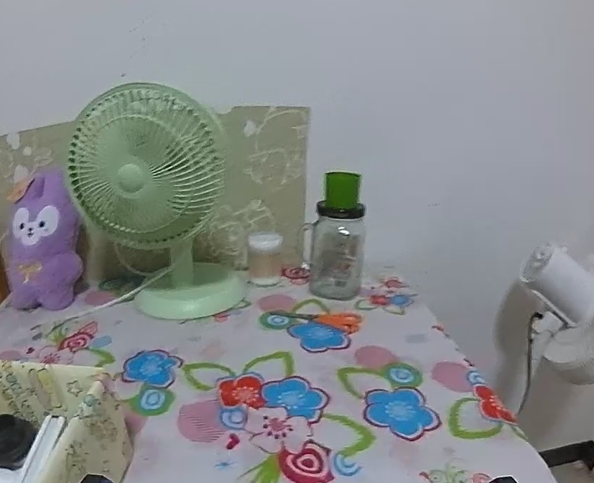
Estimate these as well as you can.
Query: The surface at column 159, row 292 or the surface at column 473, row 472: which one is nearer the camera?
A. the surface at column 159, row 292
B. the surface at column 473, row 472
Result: B
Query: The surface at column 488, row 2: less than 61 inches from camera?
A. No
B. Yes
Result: B
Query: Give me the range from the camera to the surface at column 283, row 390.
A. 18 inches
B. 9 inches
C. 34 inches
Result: A
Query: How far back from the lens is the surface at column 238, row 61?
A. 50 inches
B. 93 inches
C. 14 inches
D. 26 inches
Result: D
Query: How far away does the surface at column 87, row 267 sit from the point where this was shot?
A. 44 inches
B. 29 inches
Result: B
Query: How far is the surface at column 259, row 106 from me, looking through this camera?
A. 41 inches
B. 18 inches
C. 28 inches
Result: C
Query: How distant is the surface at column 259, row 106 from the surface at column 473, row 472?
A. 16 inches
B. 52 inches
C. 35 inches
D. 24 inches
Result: D
